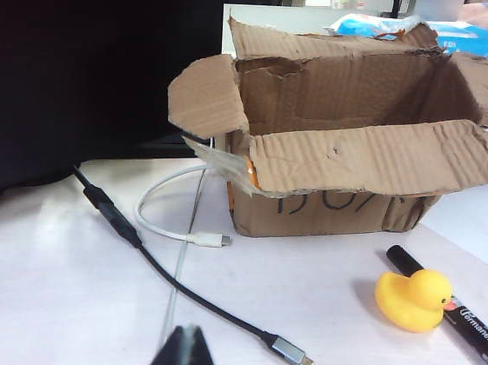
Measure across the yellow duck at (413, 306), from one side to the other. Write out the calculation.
Real size: about 3.9 cm
Opposite edges: (413, 275), (413, 331)
Size in pixels = 331 - 275 = 56 px
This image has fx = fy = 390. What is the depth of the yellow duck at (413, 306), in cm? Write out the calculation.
Depth = focal length * real size / size in pixels = 390 * 3.9 / 56 = 27.2 cm
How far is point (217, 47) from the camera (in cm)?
43.7
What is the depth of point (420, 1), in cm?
54.5
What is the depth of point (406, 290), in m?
0.284
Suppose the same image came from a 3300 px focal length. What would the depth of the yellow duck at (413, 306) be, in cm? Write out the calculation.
Depth = focal length * real size / size in pixels = 3300 * 3.9 / 56 = 229.8 cm
